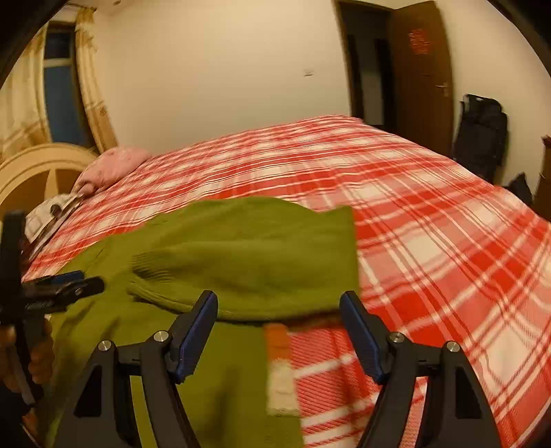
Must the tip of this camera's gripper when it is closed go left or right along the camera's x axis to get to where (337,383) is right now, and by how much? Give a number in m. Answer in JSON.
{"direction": "right", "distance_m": 0.041}

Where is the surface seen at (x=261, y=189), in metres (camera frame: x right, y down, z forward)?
(-0.034, -0.095, 0.410)

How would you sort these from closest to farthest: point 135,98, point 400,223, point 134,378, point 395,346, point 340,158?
point 395,346, point 134,378, point 400,223, point 340,158, point 135,98

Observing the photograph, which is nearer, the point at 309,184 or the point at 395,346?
the point at 395,346

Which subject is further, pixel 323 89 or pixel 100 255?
pixel 323 89

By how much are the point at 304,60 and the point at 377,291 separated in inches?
92.25

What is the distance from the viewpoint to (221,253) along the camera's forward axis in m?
0.207

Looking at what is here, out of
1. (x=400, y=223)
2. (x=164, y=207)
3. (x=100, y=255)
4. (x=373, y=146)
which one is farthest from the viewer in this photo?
(x=373, y=146)

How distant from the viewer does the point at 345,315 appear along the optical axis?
0.102 metres

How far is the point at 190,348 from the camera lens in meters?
0.072

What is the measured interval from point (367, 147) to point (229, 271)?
57.5 cm

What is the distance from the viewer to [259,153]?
0.653 metres

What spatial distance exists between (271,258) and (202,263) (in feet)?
0.240

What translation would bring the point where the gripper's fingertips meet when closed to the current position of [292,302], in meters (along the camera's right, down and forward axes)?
(0.012, 0.019, 0.049)

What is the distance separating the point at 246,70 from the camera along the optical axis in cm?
157.7

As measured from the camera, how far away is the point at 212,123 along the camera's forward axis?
1814 millimetres

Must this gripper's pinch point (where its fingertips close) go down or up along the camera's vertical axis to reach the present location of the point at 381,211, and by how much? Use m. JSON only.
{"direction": "up", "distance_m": 0.075}

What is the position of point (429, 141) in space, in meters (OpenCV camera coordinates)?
(1.706, -1.078, 1.756)

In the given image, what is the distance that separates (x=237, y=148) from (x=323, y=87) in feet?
5.584

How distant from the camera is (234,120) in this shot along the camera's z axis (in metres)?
1.849

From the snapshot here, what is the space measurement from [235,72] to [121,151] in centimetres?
128.8

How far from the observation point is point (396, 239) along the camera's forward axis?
0.771 feet

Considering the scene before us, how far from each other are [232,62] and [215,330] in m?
2.251

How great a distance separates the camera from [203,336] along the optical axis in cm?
8.7

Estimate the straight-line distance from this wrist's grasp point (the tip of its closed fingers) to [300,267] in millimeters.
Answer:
68

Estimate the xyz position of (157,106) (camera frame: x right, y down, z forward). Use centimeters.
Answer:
(-119.1, -129.6, 154.6)

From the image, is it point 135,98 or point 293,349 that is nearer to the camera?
point 293,349
